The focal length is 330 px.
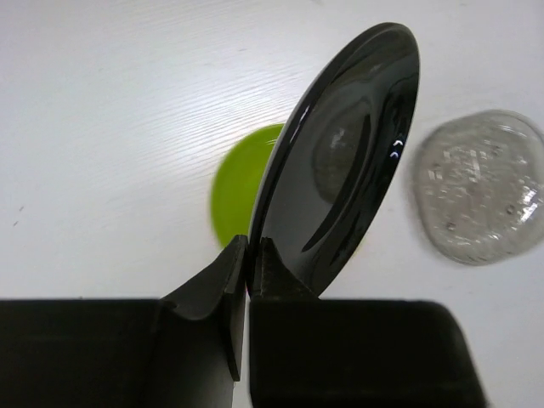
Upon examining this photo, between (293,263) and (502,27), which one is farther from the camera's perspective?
(502,27)

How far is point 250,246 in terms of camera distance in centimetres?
13.1

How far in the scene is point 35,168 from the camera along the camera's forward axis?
319 millimetres

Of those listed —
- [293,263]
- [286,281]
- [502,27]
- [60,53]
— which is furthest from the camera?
[502,27]

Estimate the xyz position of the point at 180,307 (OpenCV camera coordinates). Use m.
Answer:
(-0.018, 0.022, 0.072)

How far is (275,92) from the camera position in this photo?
1.077ft

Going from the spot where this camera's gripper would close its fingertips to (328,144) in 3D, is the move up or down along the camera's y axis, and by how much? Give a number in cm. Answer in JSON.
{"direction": "up", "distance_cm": 4.8}

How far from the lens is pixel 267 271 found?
0.329 feet

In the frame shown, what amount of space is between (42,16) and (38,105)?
8.4cm

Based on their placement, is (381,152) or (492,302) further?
(492,302)

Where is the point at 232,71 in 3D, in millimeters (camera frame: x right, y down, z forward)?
(-32, -132, 325)

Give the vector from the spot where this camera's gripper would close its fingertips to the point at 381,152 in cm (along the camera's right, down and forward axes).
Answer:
(7.7, -5.1, 5.8)

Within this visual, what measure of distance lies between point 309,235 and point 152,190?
0.19 m

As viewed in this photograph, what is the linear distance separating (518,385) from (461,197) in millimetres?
210

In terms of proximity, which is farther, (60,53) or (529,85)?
(529,85)

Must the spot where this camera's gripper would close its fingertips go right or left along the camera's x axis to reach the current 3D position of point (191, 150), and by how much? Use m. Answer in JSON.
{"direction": "left", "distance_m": 0.067}

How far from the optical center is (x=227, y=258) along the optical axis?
0.11 meters

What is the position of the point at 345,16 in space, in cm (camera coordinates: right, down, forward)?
(8.0, -19.0, 32.9)

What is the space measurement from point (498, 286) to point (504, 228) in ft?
0.21

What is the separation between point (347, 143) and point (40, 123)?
29.9cm

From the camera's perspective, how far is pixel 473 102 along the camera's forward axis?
0.34 metres

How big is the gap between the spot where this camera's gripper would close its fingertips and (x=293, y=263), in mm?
47

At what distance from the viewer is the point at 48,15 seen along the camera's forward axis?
1.034 feet

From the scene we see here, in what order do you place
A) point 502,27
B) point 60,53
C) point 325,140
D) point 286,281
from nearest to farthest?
point 286,281, point 325,140, point 60,53, point 502,27

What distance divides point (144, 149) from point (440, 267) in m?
0.32

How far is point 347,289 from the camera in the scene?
1.106ft

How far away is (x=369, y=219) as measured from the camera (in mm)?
225
